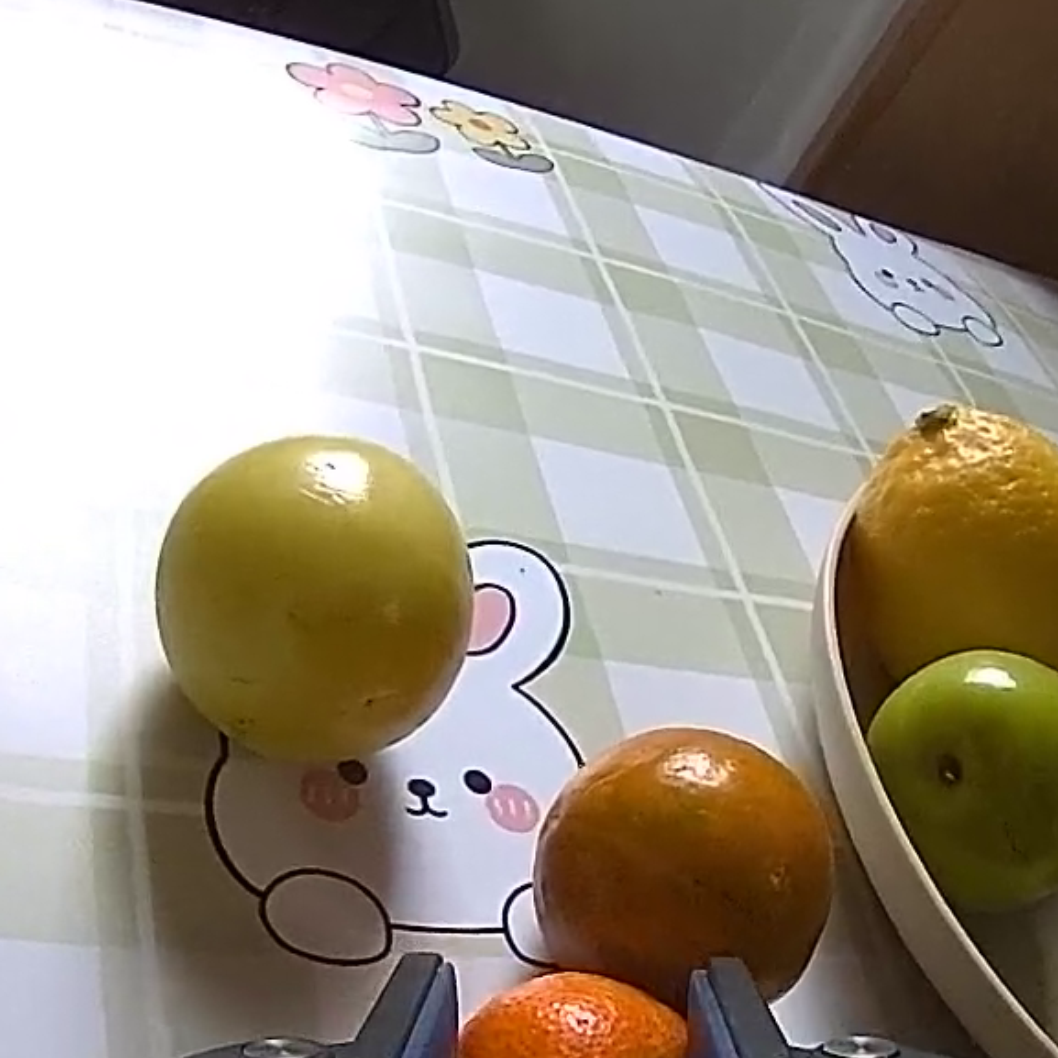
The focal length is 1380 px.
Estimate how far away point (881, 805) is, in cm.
21.5
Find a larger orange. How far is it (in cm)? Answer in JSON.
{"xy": [688, 860], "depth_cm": 17.6}
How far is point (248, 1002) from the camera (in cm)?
17.3
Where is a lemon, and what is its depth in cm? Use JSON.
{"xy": [991, 547], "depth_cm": 24.3}
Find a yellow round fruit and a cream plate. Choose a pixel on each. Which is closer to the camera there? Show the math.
Yellow round fruit: at (310, 593), depth ≈ 17.6 cm
Cream plate: at (936, 950), depth ≈ 20.9 cm
Compare the depths: 17.6 < 20.9
Answer: yellow round fruit
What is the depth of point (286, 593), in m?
0.175
